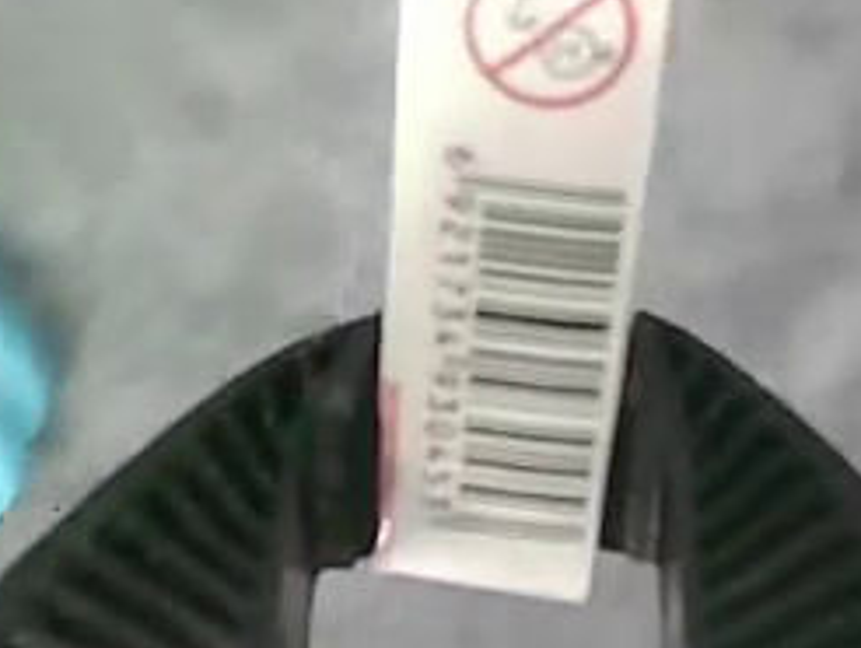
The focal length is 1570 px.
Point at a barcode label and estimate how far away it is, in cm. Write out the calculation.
Pixel: (530, 313)
Edges: (438, 352), (609, 370)
Span in the image = √((609 - 438)² + (370 - 352)²) = 172 px
Real span ≈ 1.2 cm
Depth = focal length × real span / span in the image = 1570 × 1.2 / 172 = 11.0 cm
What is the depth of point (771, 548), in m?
0.10
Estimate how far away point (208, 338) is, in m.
0.19
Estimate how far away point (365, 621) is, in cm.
20.9
